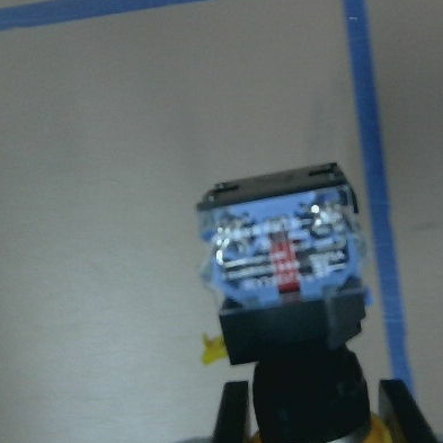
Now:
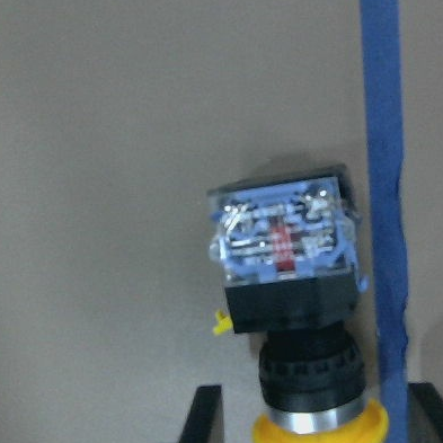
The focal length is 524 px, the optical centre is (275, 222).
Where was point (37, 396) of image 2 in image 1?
out of view
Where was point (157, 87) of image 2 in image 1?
out of view
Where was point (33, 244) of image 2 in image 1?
out of view
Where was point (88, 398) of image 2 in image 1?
out of view
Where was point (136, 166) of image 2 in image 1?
out of view
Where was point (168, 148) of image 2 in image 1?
out of view
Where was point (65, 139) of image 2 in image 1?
out of view
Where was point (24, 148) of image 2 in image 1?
out of view
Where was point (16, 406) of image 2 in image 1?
out of view
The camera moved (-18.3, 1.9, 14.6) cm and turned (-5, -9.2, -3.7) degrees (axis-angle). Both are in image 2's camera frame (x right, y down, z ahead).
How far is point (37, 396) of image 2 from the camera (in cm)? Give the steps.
In image 1: out of view, so can't triangulate
Depth ≈ 18.5 cm
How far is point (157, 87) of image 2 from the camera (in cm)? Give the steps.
In image 1: out of view, so can't triangulate
Depth ≈ 15.3 cm
